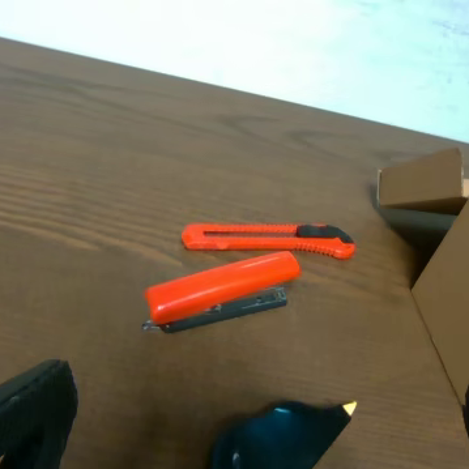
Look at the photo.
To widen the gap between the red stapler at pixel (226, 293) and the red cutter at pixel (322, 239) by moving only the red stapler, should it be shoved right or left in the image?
left

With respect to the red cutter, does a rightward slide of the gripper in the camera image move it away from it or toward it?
toward it

